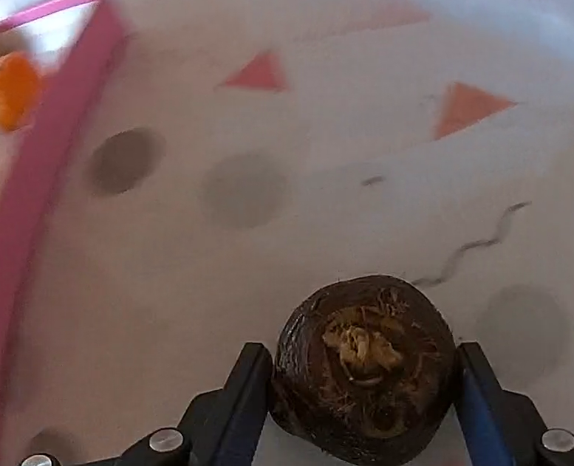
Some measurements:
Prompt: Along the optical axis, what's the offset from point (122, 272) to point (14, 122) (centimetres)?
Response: Around 3.0 centimetres.

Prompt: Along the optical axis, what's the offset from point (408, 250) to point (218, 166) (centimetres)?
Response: Around 2.7 centimetres.

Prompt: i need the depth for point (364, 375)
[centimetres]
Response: Around 9.7 centimetres.

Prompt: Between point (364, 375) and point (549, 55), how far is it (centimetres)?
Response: Around 15.0 centimetres.

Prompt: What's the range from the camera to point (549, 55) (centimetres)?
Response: Around 15.4 centimetres.

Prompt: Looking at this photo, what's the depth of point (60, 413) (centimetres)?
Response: Around 14.1 centimetres.

